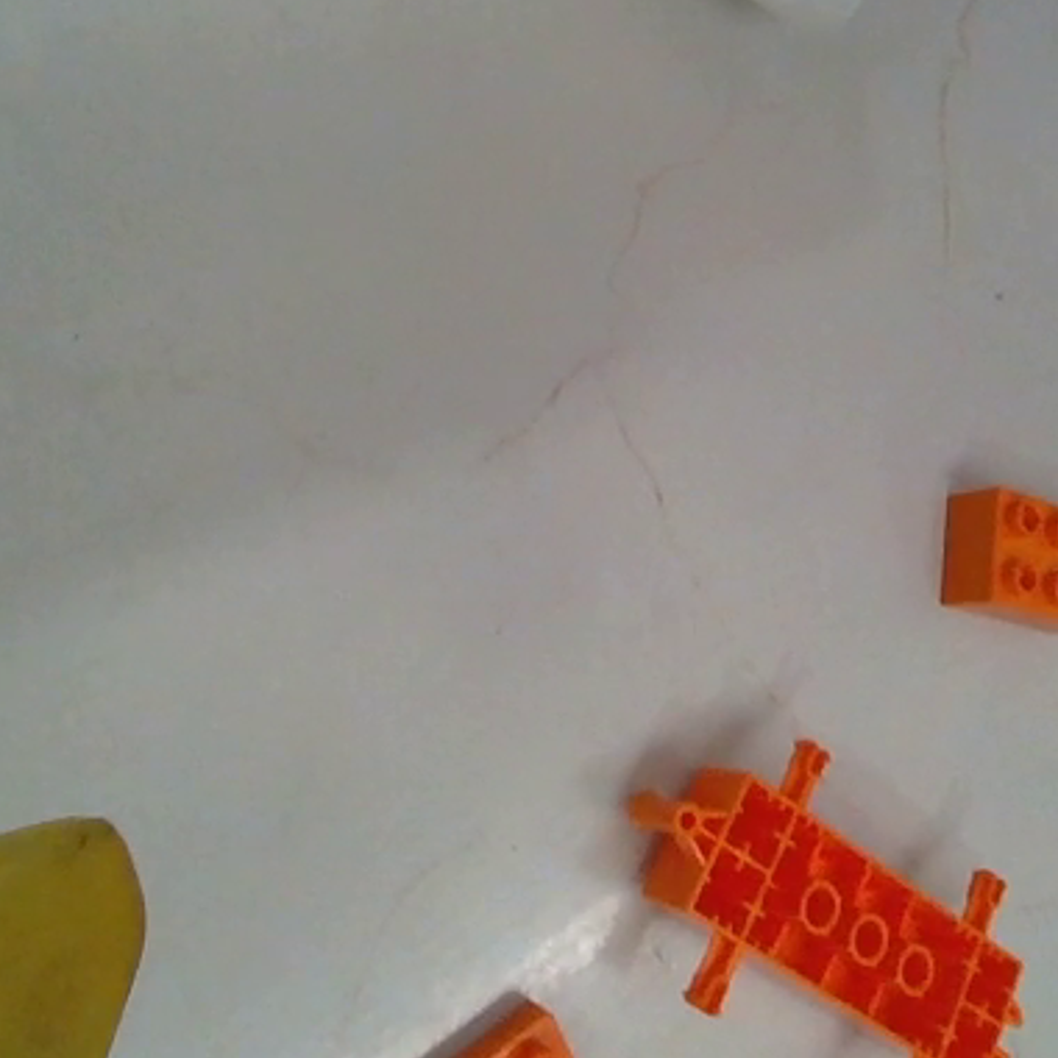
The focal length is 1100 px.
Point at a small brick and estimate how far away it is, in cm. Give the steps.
Position in the image: (1031, 561)
Endpoints: (1017, 618), (1044, 499)
Span in the image = sqrt((1044 - 1017)**2 + (618 - 499)**2) = 122 px
Physical span ~ 3.3 cm
Distance from the camera = focal length * physical span / span in the image = 1100 * 3.3 / 122 = 29.8 cm
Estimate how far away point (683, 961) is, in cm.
24.4
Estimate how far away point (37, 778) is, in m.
0.186
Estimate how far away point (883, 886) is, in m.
0.250
